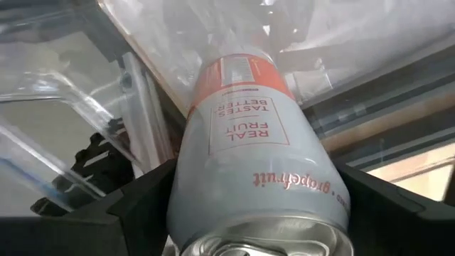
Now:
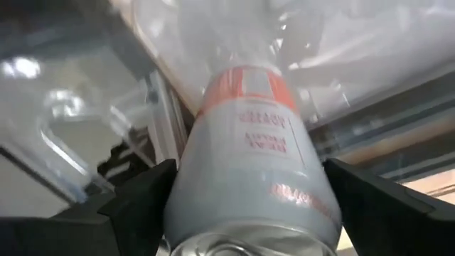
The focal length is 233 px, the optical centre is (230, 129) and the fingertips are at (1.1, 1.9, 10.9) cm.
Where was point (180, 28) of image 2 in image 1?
[165, 13]
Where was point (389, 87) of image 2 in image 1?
[371, 70]
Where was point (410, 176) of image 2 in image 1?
[390, 159]
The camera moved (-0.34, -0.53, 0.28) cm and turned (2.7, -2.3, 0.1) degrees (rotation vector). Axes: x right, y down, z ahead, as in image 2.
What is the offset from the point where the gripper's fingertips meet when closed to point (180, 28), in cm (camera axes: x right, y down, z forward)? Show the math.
In image 1: (165, 13)
Lens distortion: small
Corrected for the turn = (165, 13) rotated by (-2.7, 2.3, -0.1) degrees = (176, 28)
Parallax in x = 176 - 180 = -4 px, too small to triangulate
Depth ≈ 16.2 cm
Right of the camera = (x - centre x) · depth / focal length = (180 - 230) · 16.2 / 233 = -3.5 cm
Down from the camera = (y - centre y) · depth / focal length = (28 - 129) · 16.2 / 233 = -7.0 cm
Offset = (right, down, depth) - fingertips = (-3.5, -7.0, 16.2) - (1.1, 1.9, 10.9) = (-4.6, -8.9, 5.3) cm
Between the fingers? no
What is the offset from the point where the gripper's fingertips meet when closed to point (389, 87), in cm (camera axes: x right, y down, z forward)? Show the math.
In image 1: (371, 70)
Lens distortion: small
Corrected for the turn = (371, 70) rotated by (-2.7, 2.3, -0.1) degrees = (382, 80)
Parallax in x = 382 - 389 = -7 px, too small to triangulate
Depth ≈ 17.4 cm
Right of the camera = (x - centre x) · depth / focal length = (389 - 230) · 17.4 / 233 = 11.9 cm
Down from the camera = (y - centre y) · depth / focal length = (87 - 129) · 17.4 / 233 = -3.1 cm
Offset = (right, down, depth) - fingertips = (11.9, -3.1, 17.4) - (1.1, 1.9, 10.9) = (10.8, -5.0, 6.5) cm
Between the fingers? no
